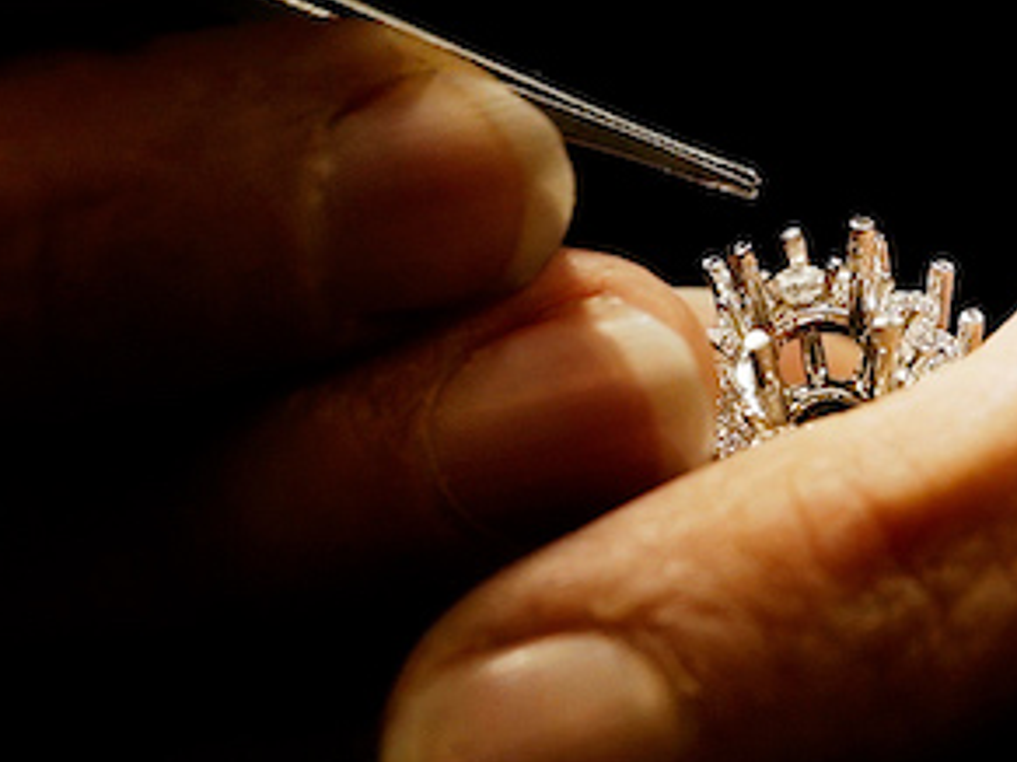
> The tweezers located at (536,92) — depth (centimeters)?
Looks like 7.1 centimetres.
> Give me the depth of the point at (166,669). [centimeters]
Approximately 6.4 centimetres.
> i need the depth for the jewelry piece
[centimeters]
The camera is 8.4 centimetres from the jewelry piece.
> Determine whether the point at (389,403) is positioned at a distance of less than 10 centimetres from the camera. (yes/no)
Yes.
> Can you tell how far the point at (414,113) is from the camera (centimeters)?
Roughly 5.5 centimetres from the viewpoint.
> Quick one: depth of the point at (847,616) (centimeters)?
Around 5.4 centimetres.
